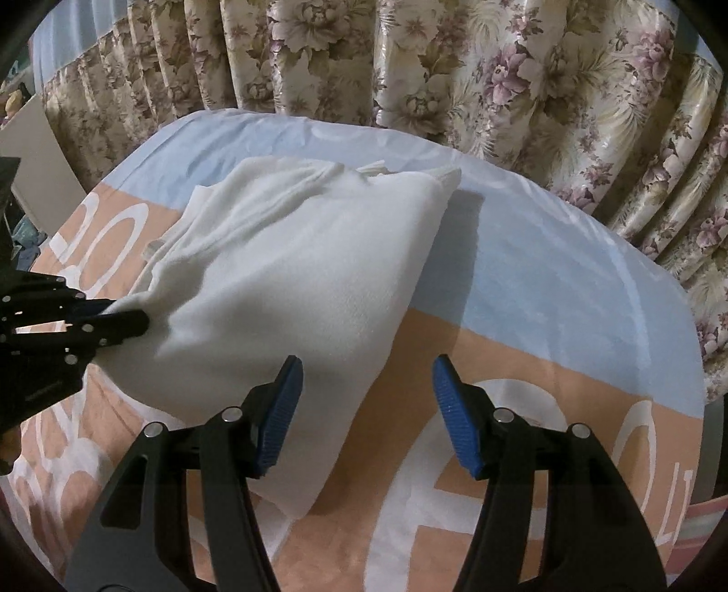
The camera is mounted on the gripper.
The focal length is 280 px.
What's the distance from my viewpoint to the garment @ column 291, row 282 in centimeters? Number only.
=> 17.1
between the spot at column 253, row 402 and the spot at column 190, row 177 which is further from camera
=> spot at column 190, row 177
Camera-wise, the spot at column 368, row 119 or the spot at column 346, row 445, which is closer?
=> spot at column 346, row 445
